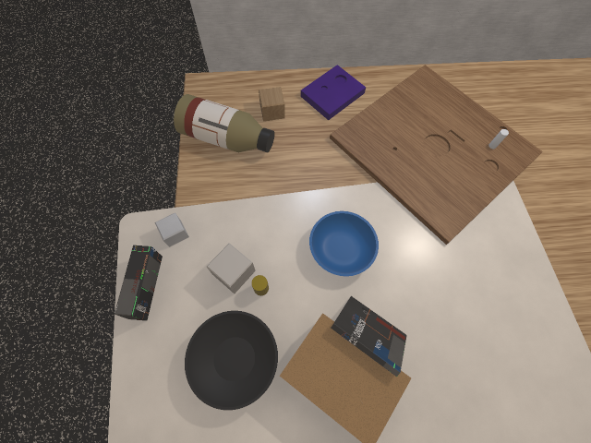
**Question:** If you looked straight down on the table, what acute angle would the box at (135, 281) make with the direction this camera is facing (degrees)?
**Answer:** 3

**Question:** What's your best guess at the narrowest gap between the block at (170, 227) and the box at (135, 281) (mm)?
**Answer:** 13

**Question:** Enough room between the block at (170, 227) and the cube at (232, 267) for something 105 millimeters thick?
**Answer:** no

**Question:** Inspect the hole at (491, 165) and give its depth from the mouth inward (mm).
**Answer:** 4

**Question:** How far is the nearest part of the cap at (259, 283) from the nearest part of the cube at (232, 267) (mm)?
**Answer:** 10

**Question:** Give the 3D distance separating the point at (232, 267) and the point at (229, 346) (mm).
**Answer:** 86

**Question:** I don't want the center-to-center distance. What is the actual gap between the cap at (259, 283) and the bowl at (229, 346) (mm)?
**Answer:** 25

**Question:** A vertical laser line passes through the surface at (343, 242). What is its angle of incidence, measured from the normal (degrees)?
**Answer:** 0

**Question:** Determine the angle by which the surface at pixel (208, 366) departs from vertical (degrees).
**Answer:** 56

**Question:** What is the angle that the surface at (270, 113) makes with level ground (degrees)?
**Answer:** 90

